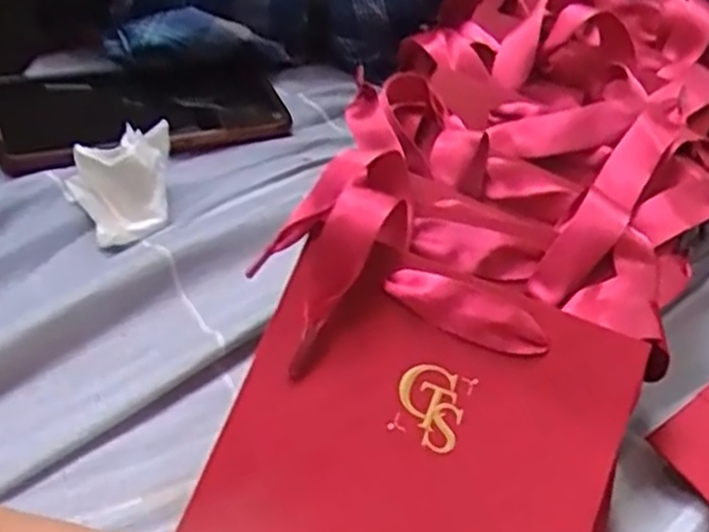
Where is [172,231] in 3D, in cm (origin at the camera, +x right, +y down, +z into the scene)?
(-9.1, -1.7, 38.5)

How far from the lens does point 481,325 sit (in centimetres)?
29.7

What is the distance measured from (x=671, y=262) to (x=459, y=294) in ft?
0.358

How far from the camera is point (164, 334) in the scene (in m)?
0.349

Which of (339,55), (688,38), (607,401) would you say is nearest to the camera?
(607,401)

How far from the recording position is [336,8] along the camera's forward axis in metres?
0.513

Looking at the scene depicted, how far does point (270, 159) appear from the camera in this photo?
455 millimetres

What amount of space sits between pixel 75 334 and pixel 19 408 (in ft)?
0.128

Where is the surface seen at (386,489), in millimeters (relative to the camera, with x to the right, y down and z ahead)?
(12, 86, 295)

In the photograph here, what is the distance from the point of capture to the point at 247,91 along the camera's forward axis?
1.769 ft

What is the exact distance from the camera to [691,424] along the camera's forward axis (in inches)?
13.27

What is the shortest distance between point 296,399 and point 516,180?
0.153 m

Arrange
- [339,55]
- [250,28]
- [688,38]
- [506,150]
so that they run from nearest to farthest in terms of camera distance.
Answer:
1. [506,150]
2. [688,38]
3. [250,28]
4. [339,55]

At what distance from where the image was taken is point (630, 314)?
0.305 meters

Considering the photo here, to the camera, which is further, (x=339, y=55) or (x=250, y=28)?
(x=339, y=55)

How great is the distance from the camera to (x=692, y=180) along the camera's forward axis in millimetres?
360

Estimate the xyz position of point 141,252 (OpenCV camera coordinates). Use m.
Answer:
(-0.102, -0.006, 0.370)

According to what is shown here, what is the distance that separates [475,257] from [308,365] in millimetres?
83

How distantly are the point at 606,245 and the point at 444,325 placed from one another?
77mm

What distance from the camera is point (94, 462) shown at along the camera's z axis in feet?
0.989

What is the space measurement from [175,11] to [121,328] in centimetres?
22.5

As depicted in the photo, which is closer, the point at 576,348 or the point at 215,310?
the point at 576,348

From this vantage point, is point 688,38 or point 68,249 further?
point 688,38
